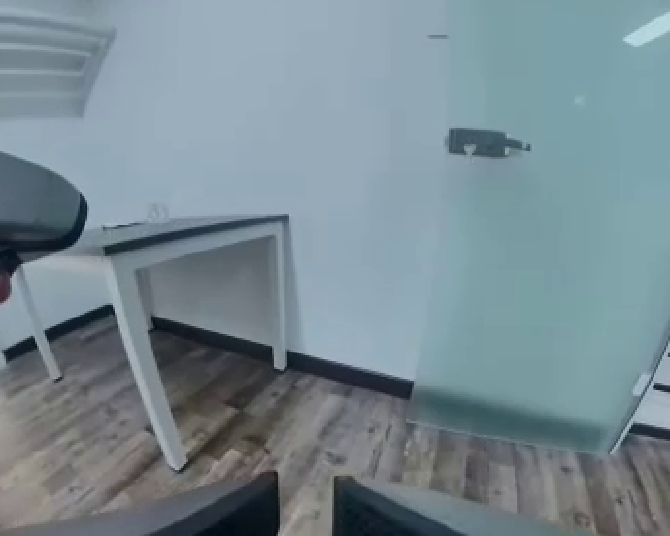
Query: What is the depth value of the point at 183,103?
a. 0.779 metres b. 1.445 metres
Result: b
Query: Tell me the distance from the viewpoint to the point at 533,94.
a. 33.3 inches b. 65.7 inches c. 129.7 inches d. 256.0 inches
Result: a
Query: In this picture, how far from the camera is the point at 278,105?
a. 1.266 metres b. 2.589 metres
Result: a
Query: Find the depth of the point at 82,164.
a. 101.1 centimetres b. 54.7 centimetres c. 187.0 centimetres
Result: c
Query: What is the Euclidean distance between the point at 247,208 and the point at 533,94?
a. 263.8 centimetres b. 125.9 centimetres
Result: b
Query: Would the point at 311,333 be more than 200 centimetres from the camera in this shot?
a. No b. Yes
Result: a
